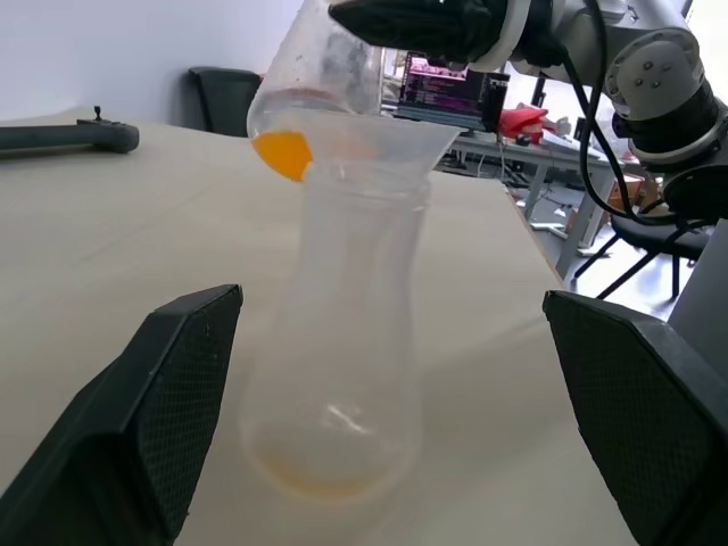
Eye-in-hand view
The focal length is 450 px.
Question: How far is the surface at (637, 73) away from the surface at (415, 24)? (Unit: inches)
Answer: 5.5

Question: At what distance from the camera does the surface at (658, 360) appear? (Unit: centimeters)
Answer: 6.5

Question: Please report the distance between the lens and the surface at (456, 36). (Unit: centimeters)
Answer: 24.7

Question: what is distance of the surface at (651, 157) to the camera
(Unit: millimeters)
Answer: 313

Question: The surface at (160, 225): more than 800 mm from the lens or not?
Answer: No

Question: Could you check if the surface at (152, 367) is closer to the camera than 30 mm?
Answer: No

